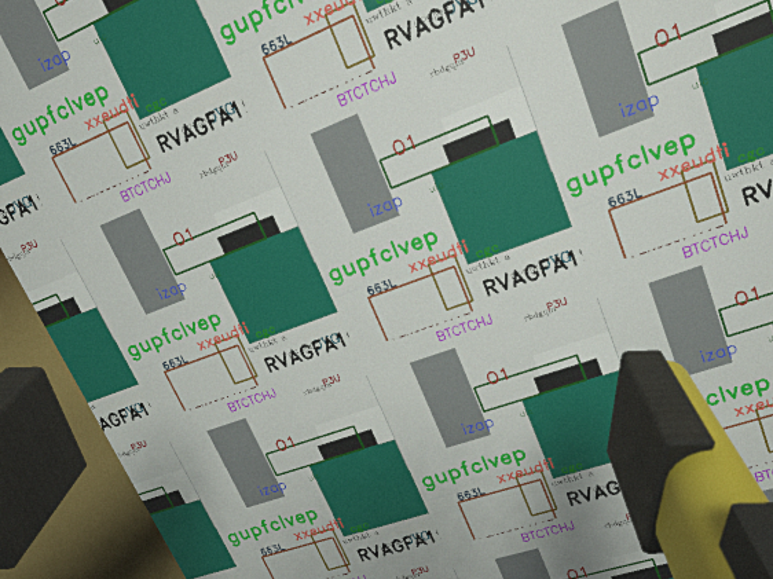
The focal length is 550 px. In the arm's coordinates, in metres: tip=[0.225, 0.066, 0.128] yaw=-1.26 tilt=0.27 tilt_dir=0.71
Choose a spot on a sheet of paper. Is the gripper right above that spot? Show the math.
Sheet of paper: at (436, 233)
Going straight down, the gripper lands at: (395, 312)
Error right in the picture: about 0.012 m
Error up in the picture: about 0.020 m
Picture right, in the arm's axes = (cos(yaw), sin(yaw)) = (cos(-1.26), sin(-1.26)) = (0.306, -0.952)
Picture up, in the arm's axes = (-sin(yaw), cos(yaw)) = (0.952, 0.306)
Move = error right * picture right + error up * picture up = 0.012 * (0.306, -0.952) + 0.020 * (0.952, 0.306) = (0.023, -0.005) m
Target = tip + move = (0.225, 0.066) + (0.023, -0.005) = (0.248, 0.061) m
Distance to move = sqrt(0.023^2 + (-0.005)^2) = 0.024 m
Lined up (within 0.02 m)? 0.024 >= 0.02, so no
